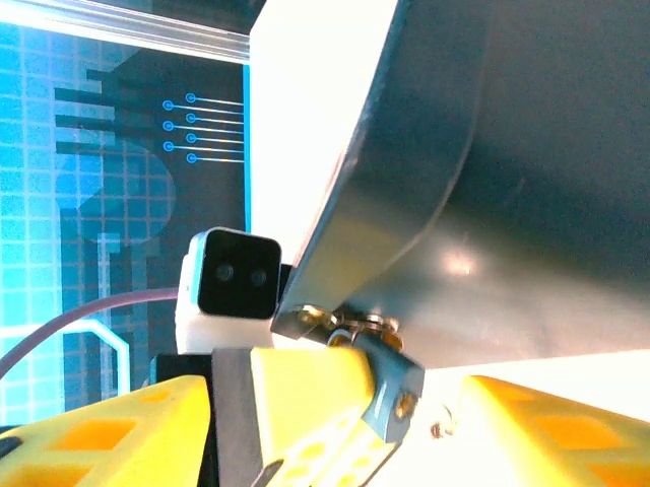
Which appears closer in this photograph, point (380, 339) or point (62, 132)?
point (380, 339)

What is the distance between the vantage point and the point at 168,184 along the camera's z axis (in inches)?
27.90

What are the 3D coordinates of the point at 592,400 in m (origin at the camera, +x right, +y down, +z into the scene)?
(0.117, 0.067, 0.172)

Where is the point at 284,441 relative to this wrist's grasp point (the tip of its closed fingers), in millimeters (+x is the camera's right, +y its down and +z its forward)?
(-13, 21, 19)

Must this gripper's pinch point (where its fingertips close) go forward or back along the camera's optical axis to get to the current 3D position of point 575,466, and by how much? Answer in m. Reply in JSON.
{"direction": "back", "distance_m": 0.037}

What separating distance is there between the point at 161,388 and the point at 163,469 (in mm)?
17

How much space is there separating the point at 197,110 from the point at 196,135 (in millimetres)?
47

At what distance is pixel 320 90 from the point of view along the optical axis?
0.426m

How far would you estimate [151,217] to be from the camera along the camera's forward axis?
0.698 meters

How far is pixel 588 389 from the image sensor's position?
173 millimetres

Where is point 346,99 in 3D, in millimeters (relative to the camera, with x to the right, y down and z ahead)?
(19, -138, 371)

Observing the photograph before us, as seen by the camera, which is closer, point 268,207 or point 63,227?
point 268,207

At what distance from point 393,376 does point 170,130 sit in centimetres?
71.3

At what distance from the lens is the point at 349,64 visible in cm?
36.6

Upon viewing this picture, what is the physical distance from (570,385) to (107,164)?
0.716 m

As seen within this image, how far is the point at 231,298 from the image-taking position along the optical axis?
190 millimetres

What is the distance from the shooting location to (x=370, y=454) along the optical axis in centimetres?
13.4

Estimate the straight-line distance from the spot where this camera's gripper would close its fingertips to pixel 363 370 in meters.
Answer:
0.028

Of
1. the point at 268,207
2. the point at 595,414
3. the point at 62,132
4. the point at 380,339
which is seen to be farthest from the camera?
the point at 62,132

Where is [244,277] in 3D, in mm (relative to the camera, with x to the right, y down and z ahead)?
(-40, 15, 195)

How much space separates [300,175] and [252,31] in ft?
1.167

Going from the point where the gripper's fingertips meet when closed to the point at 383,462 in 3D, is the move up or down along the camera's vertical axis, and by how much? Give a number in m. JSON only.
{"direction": "down", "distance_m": 0.043}

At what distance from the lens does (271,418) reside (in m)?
0.116

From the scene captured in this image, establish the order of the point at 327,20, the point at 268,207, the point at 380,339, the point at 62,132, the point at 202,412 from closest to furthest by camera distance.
the point at 202,412, the point at 380,339, the point at 327,20, the point at 268,207, the point at 62,132

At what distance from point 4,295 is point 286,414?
2.273 feet

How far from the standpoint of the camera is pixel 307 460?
4.74 inches

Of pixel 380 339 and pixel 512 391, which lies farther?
pixel 380 339
